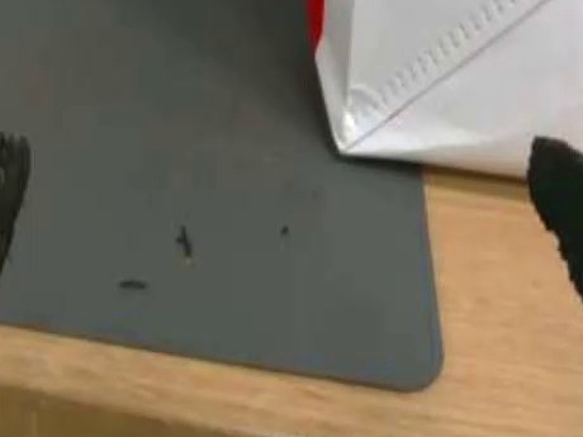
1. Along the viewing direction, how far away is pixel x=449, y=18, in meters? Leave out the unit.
0.248
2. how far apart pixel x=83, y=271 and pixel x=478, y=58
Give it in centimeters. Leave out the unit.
16.9
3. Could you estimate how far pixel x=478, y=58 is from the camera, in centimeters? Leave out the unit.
25.2
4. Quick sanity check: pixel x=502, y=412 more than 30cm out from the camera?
No.
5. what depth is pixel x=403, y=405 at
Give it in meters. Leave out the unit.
0.203
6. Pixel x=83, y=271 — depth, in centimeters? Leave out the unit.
22.8
